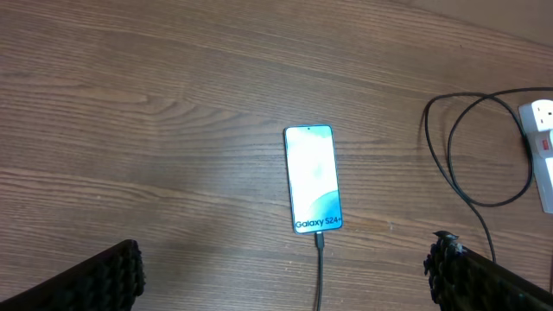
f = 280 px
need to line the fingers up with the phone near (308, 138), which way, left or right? right
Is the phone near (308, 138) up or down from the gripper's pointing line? down
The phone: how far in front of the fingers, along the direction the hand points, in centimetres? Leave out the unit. 31.9
